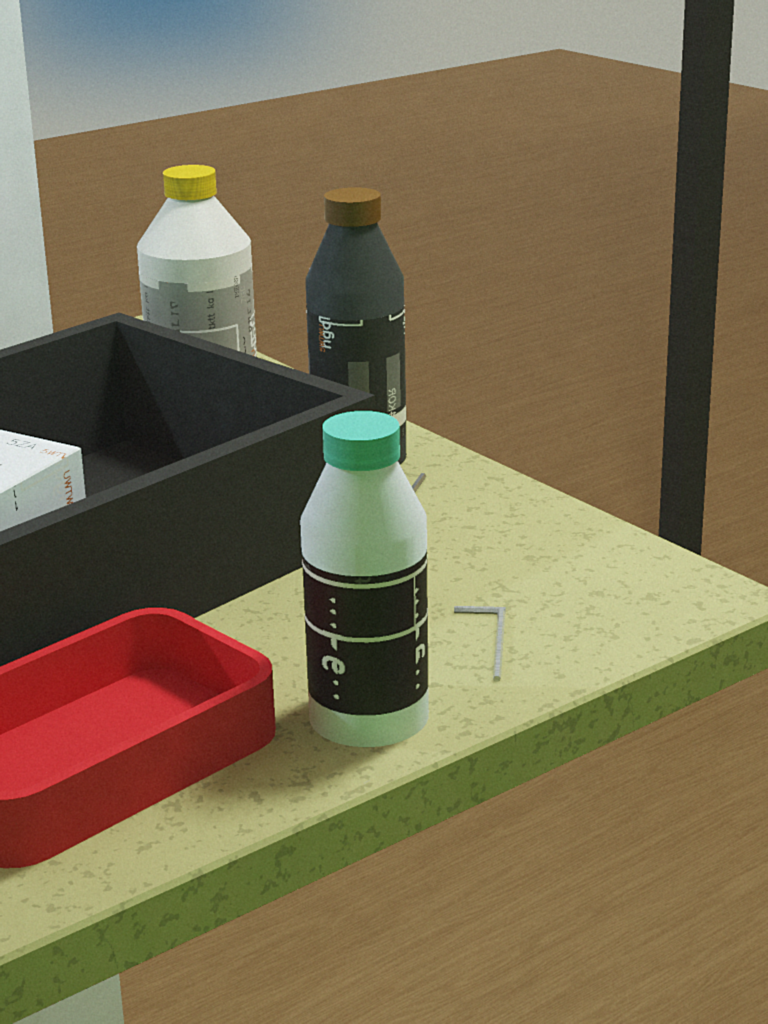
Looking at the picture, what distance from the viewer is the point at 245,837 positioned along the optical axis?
0.679m

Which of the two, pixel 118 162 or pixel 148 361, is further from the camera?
pixel 118 162

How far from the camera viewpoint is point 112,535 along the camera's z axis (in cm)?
78.6

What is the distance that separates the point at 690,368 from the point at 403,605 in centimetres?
185.5

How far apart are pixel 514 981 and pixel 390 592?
54.58 inches

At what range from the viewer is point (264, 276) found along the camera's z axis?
438.8 centimetres

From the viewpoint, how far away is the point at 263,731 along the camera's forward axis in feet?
2.406

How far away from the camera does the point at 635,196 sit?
499.3 centimetres

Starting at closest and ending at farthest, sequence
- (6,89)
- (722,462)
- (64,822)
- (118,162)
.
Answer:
(64,822) < (6,89) < (722,462) < (118,162)

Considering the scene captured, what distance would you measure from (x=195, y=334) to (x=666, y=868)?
1.333m

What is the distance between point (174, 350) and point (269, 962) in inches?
47.98

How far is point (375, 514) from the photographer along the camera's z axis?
69.7cm

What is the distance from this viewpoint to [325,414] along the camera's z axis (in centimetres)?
86.7

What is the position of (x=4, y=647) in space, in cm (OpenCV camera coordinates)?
(-16.1, 5.7, 75.9)

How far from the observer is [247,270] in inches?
41.45

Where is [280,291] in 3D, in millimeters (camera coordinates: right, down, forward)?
(-247, -526, 4277)

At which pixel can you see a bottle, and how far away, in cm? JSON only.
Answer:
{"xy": [198, 264], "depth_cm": 102.8}

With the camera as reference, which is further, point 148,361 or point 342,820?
point 148,361
